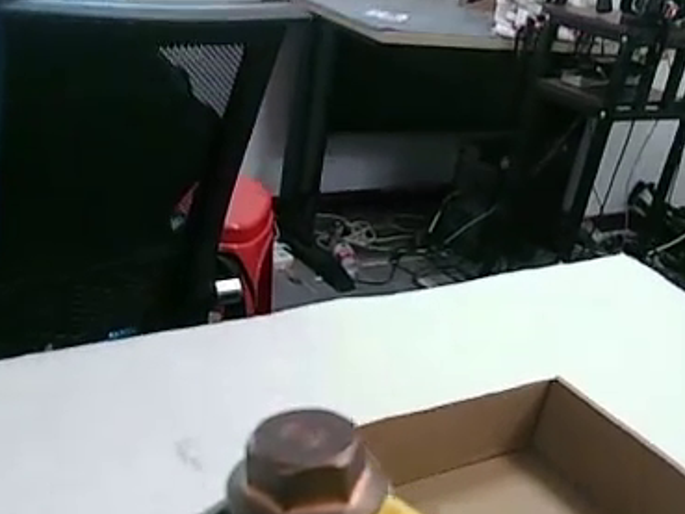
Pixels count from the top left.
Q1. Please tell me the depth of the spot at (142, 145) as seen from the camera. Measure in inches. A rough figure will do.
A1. 34 inches.

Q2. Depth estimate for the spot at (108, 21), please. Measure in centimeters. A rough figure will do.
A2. 76 centimeters.

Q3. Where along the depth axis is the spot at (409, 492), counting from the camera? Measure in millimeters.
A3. 556 millimeters.

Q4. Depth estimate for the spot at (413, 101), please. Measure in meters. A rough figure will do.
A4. 2.73 meters.

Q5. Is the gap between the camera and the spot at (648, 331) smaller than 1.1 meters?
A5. Yep.

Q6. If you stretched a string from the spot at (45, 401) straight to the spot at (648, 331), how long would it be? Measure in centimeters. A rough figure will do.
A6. 56 centimeters.

